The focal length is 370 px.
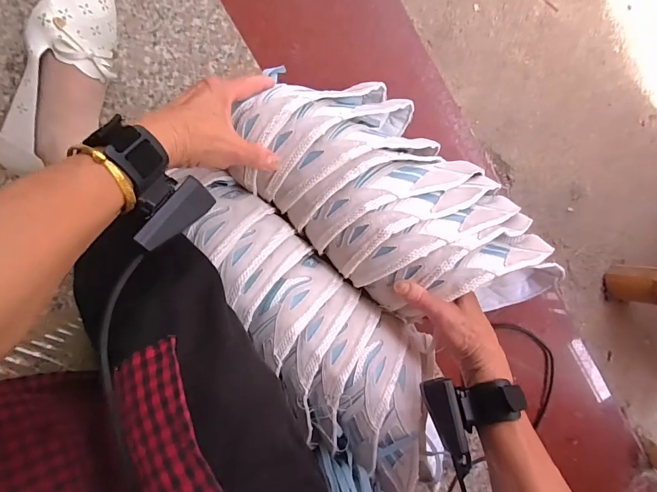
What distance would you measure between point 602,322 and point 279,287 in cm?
54.3

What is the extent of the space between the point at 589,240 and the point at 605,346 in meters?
0.18

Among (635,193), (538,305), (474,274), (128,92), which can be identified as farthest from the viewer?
(635,193)

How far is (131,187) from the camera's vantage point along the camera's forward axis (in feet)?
0.83

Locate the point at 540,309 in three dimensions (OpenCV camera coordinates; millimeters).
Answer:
(328, 99, 563)

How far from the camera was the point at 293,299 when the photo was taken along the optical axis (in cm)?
39.6

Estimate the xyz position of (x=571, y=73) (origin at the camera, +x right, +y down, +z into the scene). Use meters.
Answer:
(0.395, -0.280, 0.589)

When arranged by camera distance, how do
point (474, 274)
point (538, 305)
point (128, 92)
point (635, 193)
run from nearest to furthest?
point (474, 274), point (128, 92), point (538, 305), point (635, 193)

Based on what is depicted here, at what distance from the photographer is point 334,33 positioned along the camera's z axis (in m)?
0.52

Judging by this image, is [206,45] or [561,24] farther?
[561,24]

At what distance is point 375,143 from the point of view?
0.39m

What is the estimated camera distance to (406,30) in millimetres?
512

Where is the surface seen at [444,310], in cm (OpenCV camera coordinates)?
(11.8, 6.5, 37.0)

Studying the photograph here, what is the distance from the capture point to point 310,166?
377 mm

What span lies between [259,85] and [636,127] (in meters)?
0.64

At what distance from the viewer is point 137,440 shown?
0.745ft

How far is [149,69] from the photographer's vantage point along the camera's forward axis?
0.49 meters

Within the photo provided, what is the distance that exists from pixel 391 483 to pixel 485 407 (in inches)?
7.35

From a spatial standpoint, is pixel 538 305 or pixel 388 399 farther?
pixel 538 305

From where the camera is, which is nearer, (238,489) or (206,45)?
(238,489)

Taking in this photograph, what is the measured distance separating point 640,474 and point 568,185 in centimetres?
48.7

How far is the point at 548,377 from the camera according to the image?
56.3 centimetres

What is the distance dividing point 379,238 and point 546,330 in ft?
1.21
